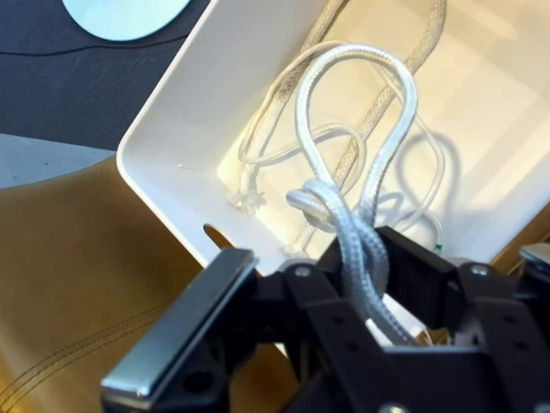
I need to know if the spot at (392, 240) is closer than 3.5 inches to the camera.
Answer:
No
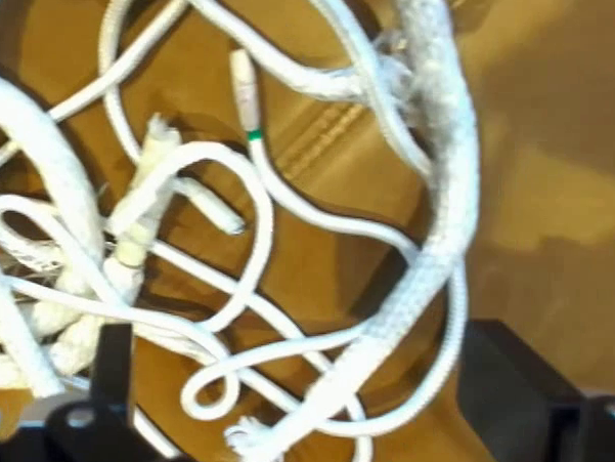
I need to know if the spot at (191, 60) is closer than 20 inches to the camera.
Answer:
Yes
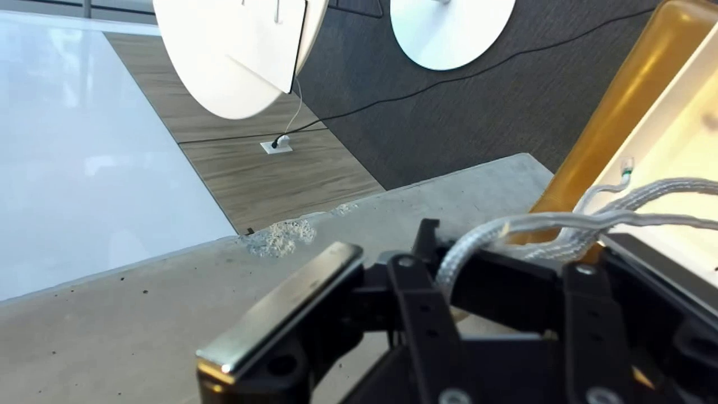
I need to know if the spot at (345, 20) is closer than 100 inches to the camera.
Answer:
Yes
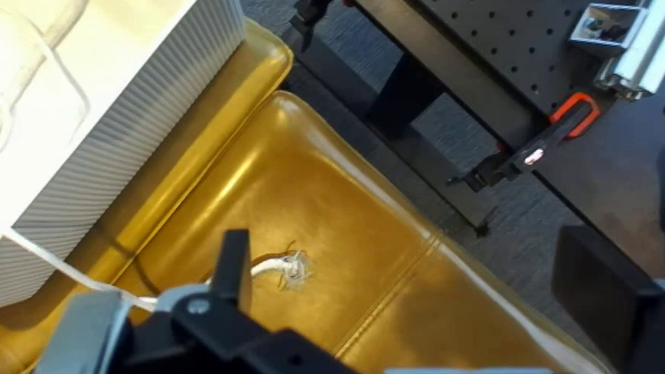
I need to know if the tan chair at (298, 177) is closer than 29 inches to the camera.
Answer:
Yes
